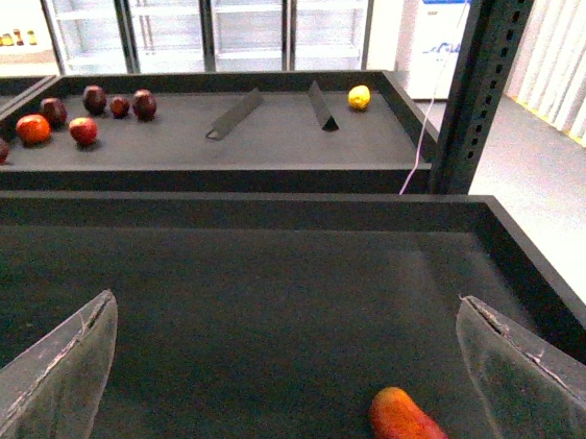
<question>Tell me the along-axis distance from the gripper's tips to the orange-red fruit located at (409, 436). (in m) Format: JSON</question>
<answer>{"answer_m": 0.180}</answer>
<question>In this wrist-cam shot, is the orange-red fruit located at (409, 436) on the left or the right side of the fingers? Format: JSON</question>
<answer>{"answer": "right"}</answer>
